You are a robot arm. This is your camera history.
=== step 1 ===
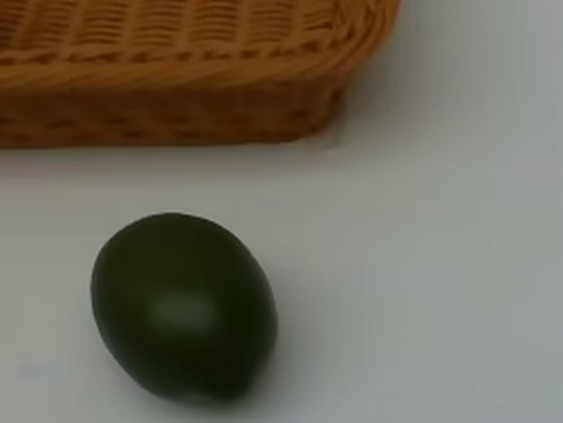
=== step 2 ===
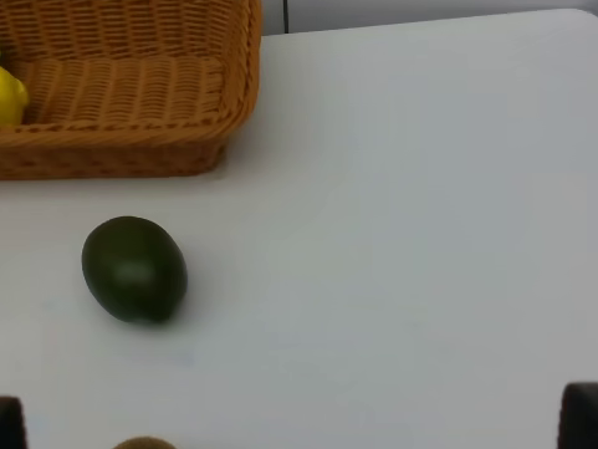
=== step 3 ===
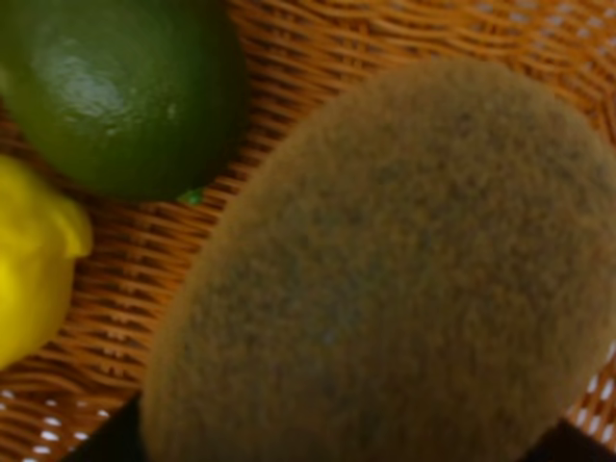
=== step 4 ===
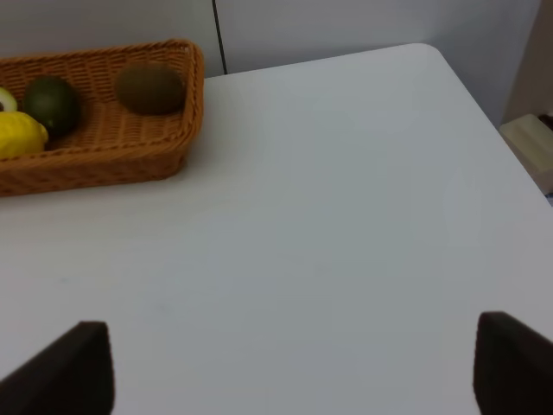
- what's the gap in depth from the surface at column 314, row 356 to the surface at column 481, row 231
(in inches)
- Approximately 2.9 in
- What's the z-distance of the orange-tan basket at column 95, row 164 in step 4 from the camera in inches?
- Approximately 19.7 in
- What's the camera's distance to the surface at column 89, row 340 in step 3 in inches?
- Approximately 7.9 in
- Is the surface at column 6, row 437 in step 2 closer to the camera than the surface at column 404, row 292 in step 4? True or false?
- True
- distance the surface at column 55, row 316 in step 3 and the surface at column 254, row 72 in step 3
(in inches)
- Approximately 4.0 in
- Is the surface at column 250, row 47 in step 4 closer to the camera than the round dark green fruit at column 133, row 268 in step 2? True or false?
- False
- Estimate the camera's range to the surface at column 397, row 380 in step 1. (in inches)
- Approximately 18.3 in
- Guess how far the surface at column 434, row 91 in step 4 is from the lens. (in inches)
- Approximately 24.9 in
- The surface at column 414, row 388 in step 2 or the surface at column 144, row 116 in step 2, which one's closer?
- The surface at column 414, row 388 in step 2
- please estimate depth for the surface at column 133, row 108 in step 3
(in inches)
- Approximately 5.9 in
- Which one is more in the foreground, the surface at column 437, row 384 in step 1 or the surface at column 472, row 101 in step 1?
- The surface at column 437, row 384 in step 1
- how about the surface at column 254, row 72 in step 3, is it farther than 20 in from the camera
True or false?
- False
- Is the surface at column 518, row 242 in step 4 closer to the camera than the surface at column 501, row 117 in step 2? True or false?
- True
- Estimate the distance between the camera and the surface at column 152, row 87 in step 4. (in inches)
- Approximately 23.7 in
